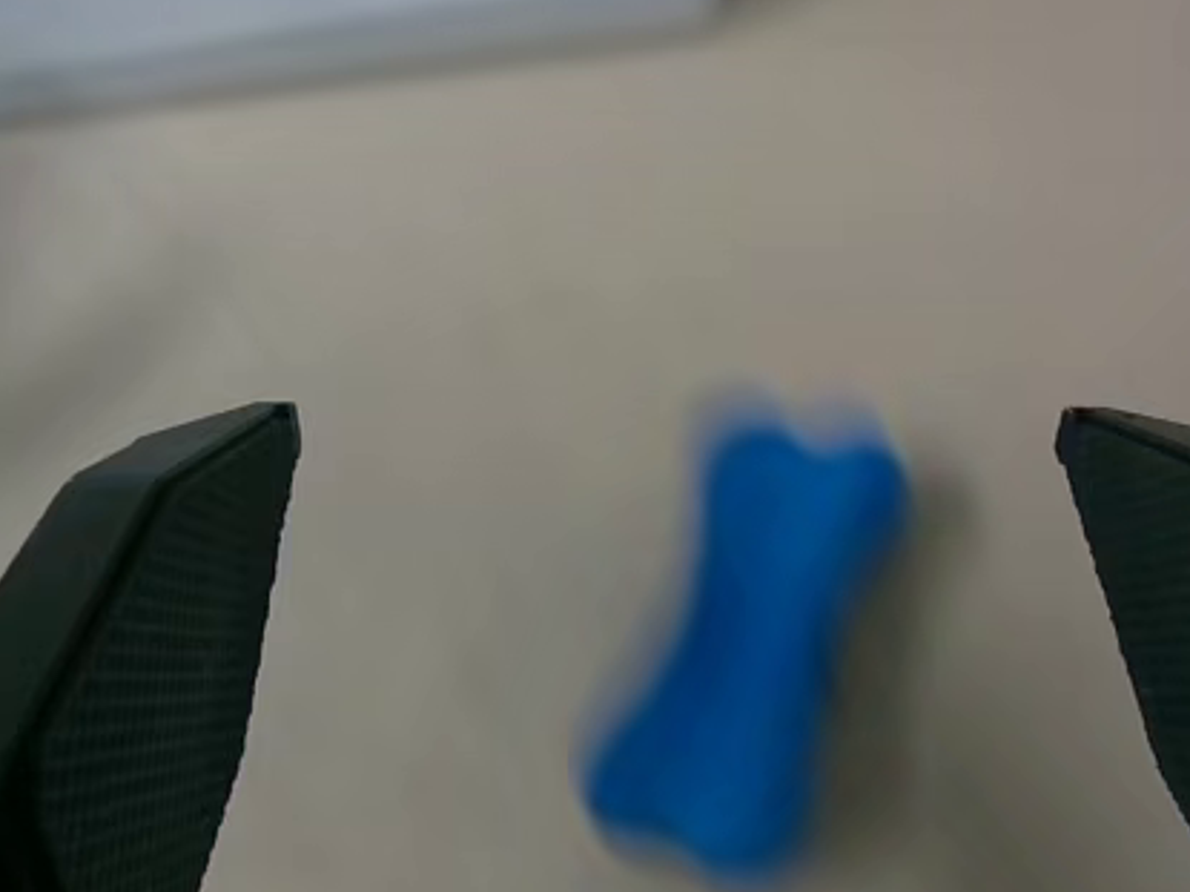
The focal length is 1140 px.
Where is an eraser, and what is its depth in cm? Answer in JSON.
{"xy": [746, 626], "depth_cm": 16.6}
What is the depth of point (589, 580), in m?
0.197
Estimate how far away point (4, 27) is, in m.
0.297
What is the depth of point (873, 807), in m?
0.158
